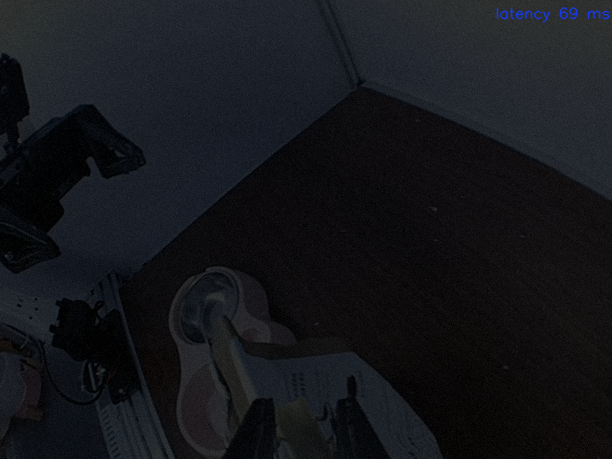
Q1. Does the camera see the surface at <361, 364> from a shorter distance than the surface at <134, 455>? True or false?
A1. True

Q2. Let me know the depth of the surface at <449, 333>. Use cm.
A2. Approximately 40.2 centimeters

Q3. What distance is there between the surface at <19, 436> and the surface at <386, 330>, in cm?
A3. Approximately 82.3 centimeters

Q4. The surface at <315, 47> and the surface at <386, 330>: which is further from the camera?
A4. The surface at <315, 47>

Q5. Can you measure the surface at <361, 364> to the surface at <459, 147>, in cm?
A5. Approximately 44.4 centimeters

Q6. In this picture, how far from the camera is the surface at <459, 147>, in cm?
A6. Approximately 56.1 centimeters

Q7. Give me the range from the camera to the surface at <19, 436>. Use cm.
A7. Approximately 54.3 centimeters

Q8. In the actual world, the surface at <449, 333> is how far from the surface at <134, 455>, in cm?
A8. Approximately 49.7 centimeters

